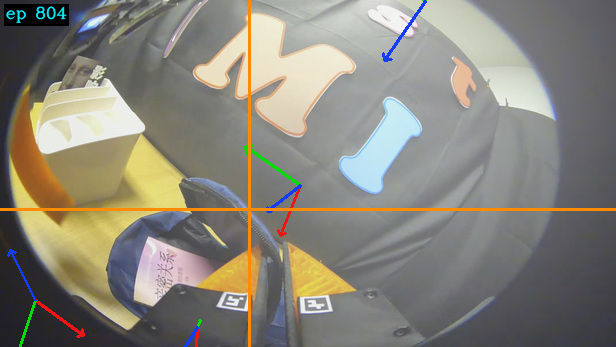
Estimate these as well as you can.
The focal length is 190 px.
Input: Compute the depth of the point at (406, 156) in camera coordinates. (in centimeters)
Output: That's 48.6 cm.
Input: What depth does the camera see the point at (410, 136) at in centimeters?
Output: Estimated at 47.3 cm.
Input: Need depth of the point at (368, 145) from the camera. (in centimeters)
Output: Around 46.5 cm.
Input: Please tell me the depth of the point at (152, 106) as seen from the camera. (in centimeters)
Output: Its depth is about 44.0 cm.
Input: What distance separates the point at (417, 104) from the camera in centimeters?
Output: Approximately 45.4 cm.
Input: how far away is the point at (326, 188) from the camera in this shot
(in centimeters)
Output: Estimated at 49.1 cm.
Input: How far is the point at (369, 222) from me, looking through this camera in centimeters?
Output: Roughly 52.1 cm from the viewpoint.
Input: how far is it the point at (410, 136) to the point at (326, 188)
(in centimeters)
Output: It's about 30.6 cm.
